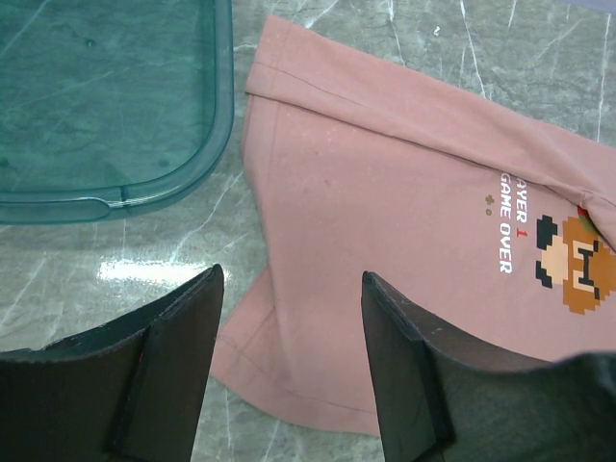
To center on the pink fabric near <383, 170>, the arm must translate right.
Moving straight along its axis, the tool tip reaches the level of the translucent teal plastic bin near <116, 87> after 24.2 centimeters.
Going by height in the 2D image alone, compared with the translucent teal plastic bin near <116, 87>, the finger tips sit lower.
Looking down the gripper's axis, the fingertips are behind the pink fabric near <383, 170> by 21.8 centimeters.
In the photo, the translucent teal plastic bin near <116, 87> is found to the left of the gripper.
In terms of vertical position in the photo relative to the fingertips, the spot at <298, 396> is further down.
